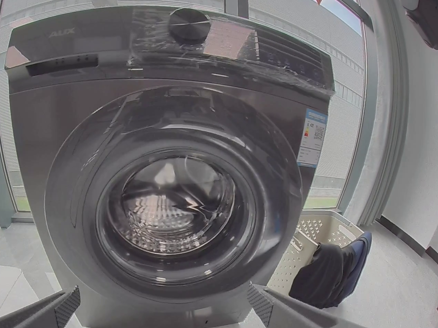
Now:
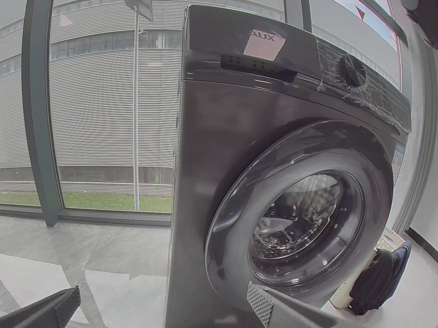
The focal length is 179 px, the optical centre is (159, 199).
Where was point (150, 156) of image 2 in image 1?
hidden
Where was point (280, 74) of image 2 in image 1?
[83, 62]
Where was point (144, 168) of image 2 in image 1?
hidden
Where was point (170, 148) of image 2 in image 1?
hidden
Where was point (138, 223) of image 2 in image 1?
hidden
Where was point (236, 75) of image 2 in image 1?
[42, 79]
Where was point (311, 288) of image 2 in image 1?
[208, 289]
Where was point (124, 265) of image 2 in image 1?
hidden
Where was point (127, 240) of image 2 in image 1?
hidden
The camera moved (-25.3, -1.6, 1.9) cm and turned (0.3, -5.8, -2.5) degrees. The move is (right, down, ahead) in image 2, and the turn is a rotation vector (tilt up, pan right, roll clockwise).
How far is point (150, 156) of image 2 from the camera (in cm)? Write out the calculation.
Same point in image 1: hidden, so can't triangulate
Depth by eye ≈ 101.5 cm
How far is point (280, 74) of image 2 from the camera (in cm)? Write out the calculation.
Same point in image 1: (83, 62)
Lens distortion: too large to triangulate
Depth by eye ≈ 19.5 cm
